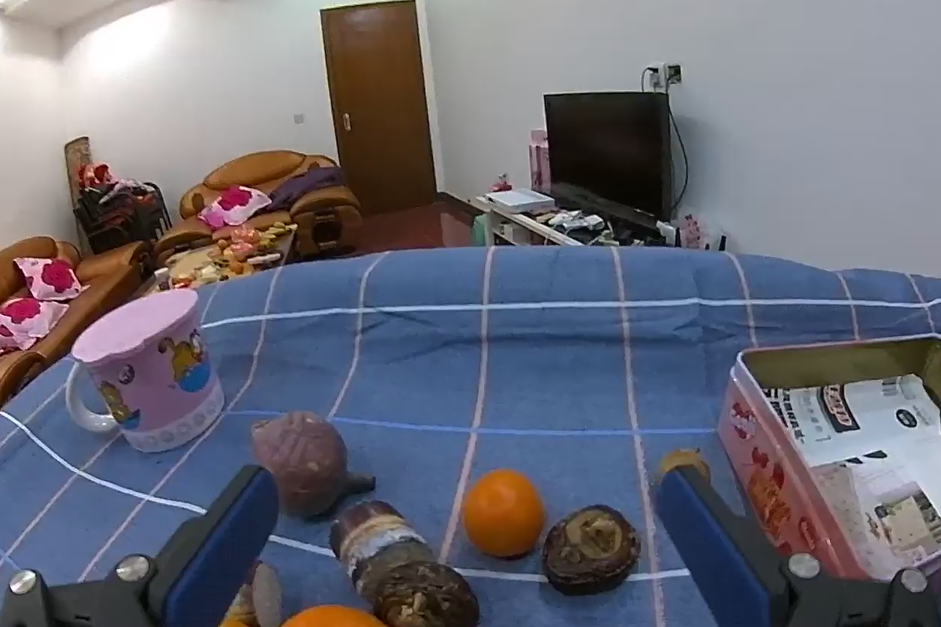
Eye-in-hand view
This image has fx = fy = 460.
> Find the depth of the television at pixel (608,142). I need it in centimetres. A rough figure will do.
157 cm
> the depth at the blue checked cloth (centimetres)? A rough figure will do.
28 cm
> How wide is the smaller orange at pixel (503,511) where the fingers would close on it (centimetres)? A rough figure will do.
3 cm
> Tell me which of the pink cartoon mug and the smaller orange at pixel (503,511) is more distant from the lens.
The pink cartoon mug
